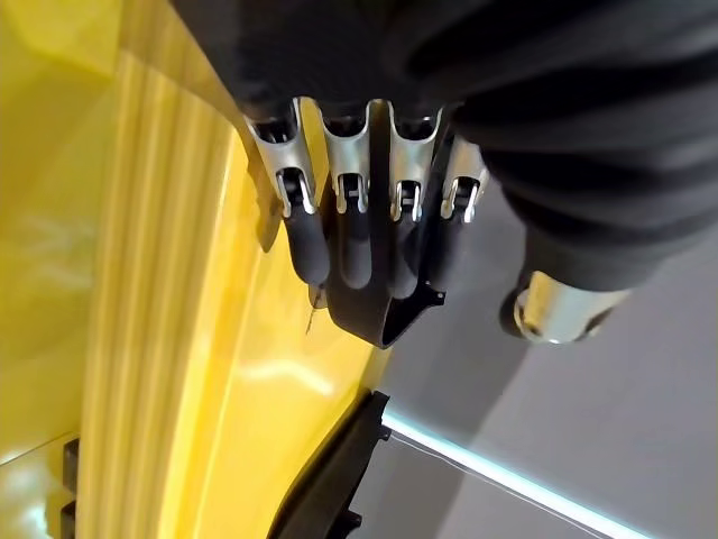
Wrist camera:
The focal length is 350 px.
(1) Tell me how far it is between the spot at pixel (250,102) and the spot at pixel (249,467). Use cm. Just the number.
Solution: 18.2
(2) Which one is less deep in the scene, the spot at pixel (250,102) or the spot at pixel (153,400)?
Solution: spot at pixel (250,102)
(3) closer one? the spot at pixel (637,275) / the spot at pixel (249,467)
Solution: spot at pixel (637,275)
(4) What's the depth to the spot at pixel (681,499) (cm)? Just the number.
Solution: 72.0
